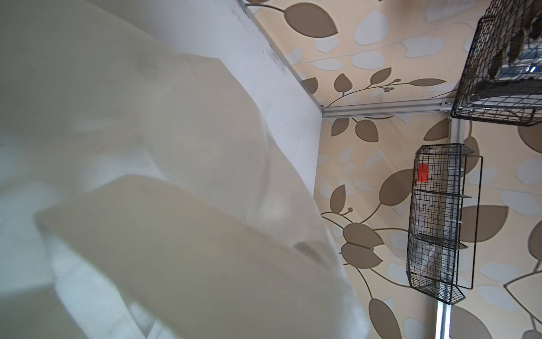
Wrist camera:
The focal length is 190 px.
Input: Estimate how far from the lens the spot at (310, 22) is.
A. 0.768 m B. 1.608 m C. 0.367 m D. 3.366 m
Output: C
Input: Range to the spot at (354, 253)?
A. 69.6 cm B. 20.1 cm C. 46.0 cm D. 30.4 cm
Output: A
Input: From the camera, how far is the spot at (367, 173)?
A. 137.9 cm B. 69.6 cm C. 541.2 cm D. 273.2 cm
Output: B
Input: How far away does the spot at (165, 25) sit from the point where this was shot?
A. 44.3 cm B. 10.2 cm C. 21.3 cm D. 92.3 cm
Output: C
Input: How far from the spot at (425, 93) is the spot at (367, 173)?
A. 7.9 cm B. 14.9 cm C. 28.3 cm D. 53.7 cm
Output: C
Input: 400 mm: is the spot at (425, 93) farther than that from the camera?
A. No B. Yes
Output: B
